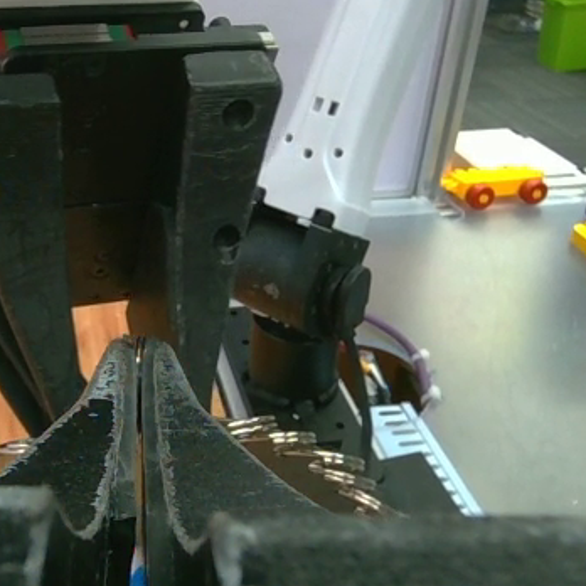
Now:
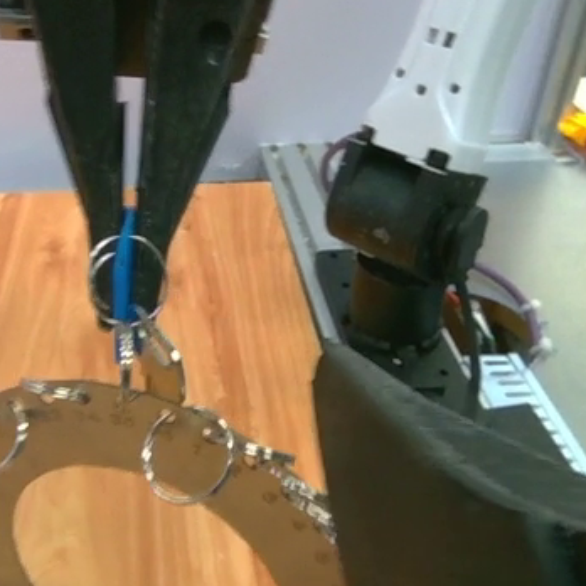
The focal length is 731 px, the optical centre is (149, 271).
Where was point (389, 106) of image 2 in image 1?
[279, 169]
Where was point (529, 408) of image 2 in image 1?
[421, 456]
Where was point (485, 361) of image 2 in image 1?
[379, 412]
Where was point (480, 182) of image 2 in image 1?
[363, 244]
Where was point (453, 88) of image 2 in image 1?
[337, 152]
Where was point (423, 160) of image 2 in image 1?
[310, 219]
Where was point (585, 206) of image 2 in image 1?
[467, 257]
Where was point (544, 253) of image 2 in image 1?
[431, 303]
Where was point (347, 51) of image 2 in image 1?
hidden
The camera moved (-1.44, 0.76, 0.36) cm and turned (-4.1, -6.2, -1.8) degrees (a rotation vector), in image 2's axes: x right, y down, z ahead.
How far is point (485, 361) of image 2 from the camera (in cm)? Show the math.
In image 1: (379, 412)
Lens distortion: small
With the camera's turn undone = (379, 412) rotated by (4.1, 6.2, 1.8) degrees = (462, 372)
Disparity in x = 462 − 485 = -23 px
Pixels from centre = 462 − 149 = 313 px
Depth = (focal length × move right − pixels from centre × move ahead) ÷ disparity = (731 × (-1.44) − 313 × 0.36) ÷ (-23) = (-1052.64 − 112.68) ÷ (-23) = -1165.32 ÷ (-23) = 50.7 cm
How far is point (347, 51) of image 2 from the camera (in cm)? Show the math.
In image 1: hidden, so can't triangulate
Depth ≈ 72.2 cm
